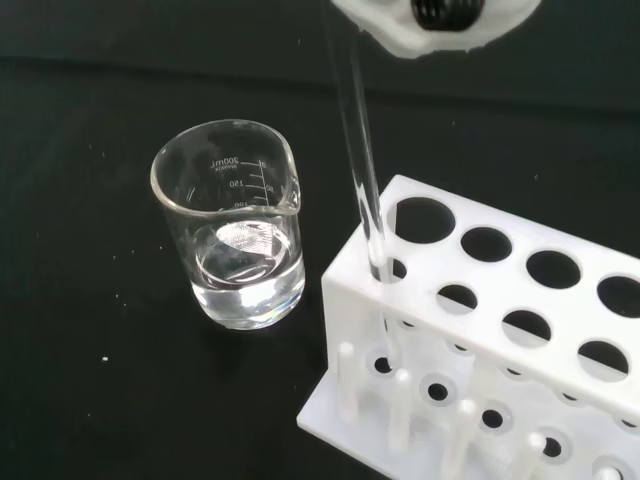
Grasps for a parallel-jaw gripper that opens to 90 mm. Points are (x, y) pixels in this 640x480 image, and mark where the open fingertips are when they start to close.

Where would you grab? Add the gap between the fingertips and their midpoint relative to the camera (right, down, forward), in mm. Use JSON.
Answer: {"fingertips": [[143, 227], [317, 186]], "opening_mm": 89, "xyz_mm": [-46, -18, 309]}

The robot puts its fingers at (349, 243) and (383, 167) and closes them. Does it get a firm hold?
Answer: No

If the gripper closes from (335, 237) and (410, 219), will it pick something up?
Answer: Yes

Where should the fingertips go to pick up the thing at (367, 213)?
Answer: [[333, 220], [404, 214]]

